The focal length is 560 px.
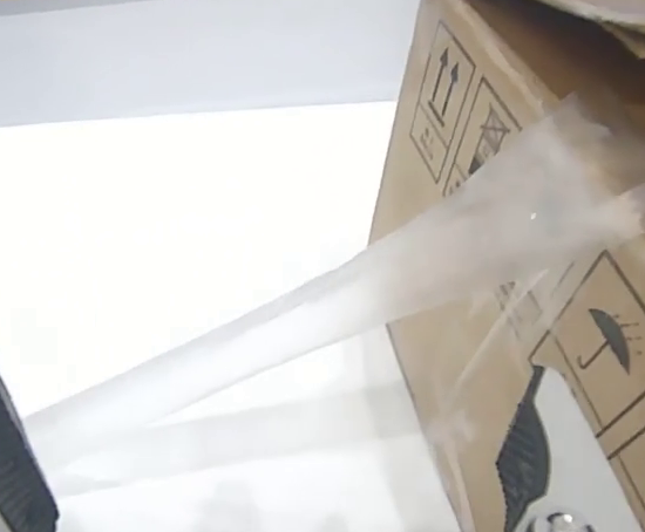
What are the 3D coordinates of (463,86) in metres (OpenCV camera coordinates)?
(0.045, -0.058, 0.197)

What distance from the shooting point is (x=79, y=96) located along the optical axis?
60.76 inches

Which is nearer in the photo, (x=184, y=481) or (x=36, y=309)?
(x=184, y=481)

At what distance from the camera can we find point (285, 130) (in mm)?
430

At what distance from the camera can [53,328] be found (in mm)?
290

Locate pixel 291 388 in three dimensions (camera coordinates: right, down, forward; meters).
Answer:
(-0.015, 0.063, 0.283)

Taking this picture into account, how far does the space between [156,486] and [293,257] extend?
160mm

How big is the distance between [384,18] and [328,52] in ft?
0.987

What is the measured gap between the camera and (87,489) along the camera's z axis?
0.235m

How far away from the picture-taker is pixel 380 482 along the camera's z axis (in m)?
0.253

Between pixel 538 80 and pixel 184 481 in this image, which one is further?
pixel 184 481

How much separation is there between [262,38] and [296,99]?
0.343 metres

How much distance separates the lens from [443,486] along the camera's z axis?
24.9cm

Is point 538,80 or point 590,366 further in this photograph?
point 538,80

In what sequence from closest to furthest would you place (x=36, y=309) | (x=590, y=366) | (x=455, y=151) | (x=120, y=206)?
1. (x=590, y=366)
2. (x=455, y=151)
3. (x=36, y=309)
4. (x=120, y=206)

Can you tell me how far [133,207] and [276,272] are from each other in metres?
0.107

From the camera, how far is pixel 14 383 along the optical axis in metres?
0.264

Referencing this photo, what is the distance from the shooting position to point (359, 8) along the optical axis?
2004mm

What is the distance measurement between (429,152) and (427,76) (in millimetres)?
27

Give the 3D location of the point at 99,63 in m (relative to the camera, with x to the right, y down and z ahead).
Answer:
(-0.655, -0.596, 1.657)

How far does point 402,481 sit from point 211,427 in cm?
9.4

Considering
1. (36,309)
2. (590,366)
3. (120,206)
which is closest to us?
(590,366)

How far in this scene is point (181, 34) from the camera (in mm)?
1797
